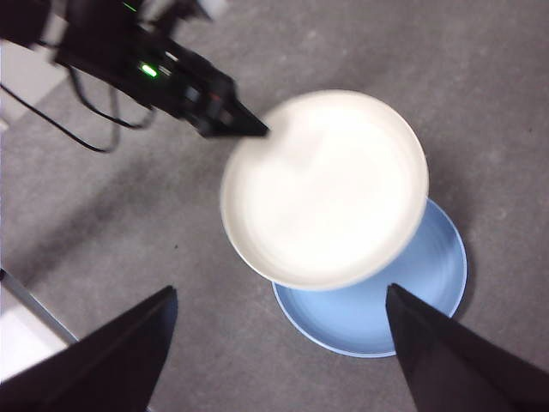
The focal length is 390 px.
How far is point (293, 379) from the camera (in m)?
0.38
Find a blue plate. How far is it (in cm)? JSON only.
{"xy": [344, 319], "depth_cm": 39.8}
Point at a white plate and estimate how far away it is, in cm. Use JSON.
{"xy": [324, 197], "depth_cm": 37.0}
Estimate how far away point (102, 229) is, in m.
0.54
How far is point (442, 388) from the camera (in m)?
0.09
